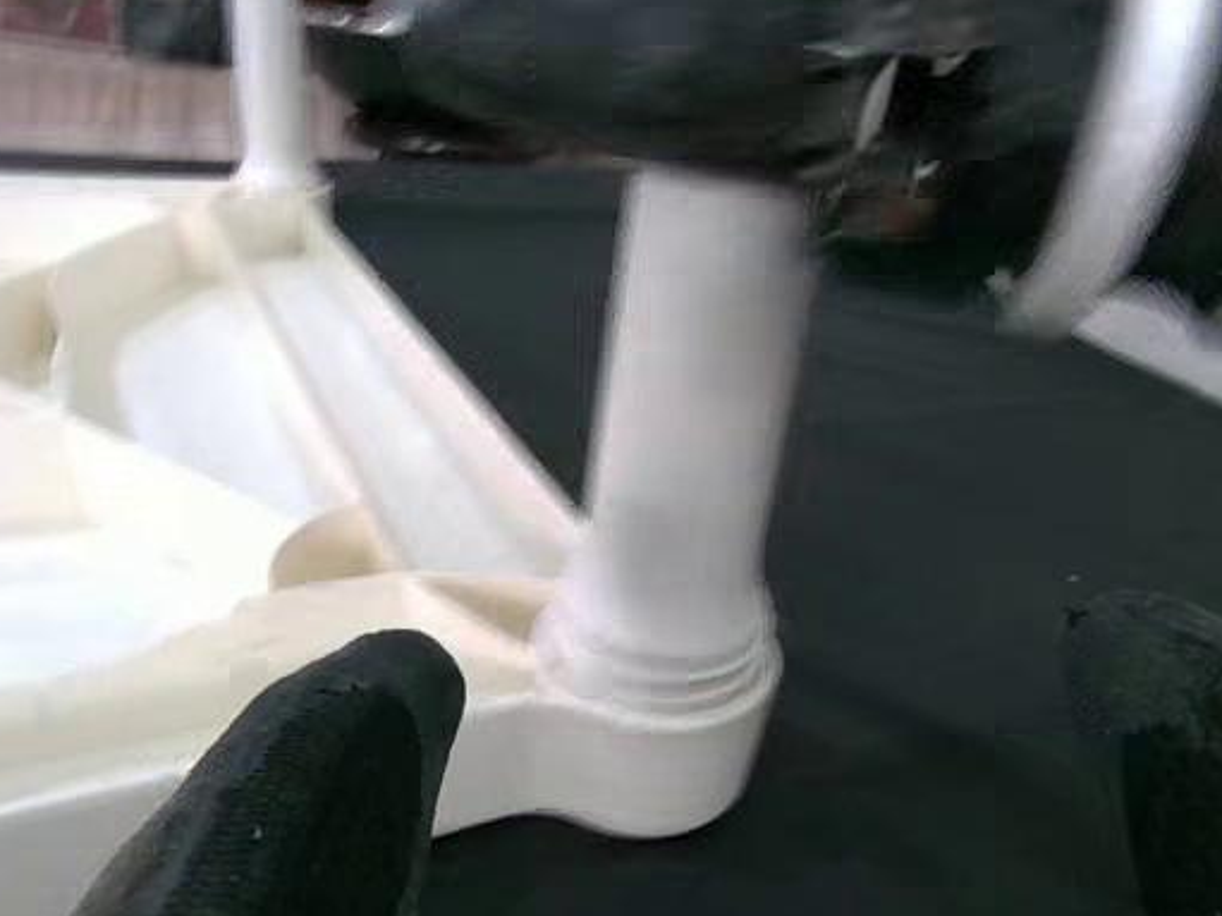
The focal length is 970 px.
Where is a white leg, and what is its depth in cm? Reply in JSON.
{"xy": [288, 171], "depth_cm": 50.7}
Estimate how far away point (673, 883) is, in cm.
20.9
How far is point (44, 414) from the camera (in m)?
0.292
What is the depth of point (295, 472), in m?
0.312
